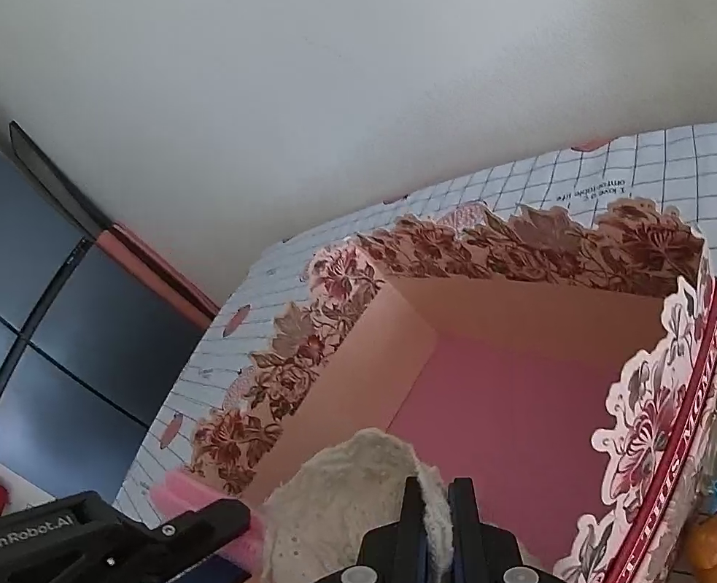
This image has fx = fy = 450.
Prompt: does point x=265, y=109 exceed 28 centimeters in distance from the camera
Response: yes

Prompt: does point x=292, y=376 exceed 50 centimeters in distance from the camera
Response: no

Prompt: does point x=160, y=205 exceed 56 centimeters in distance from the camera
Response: yes

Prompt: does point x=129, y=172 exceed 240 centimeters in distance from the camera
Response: no

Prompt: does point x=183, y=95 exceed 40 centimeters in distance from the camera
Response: yes

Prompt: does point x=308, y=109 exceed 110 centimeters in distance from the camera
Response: no

